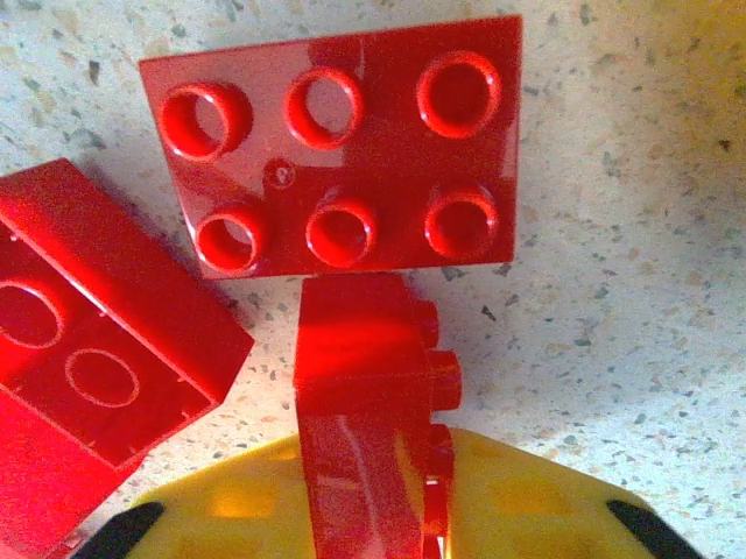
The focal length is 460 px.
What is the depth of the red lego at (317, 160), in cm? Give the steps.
True size ≈ 4.6 cm
Edges: (173, 177), (518, 137)
Apparent size = sqrt((518 - 173)^2 + (177 - 137)^2) = 347 px
Depth = focal length * true size / apparent size = 460 * 4.6 / 347 = 6.1 cm
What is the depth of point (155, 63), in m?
0.057
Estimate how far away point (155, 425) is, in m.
0.083
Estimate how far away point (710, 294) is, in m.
0.086
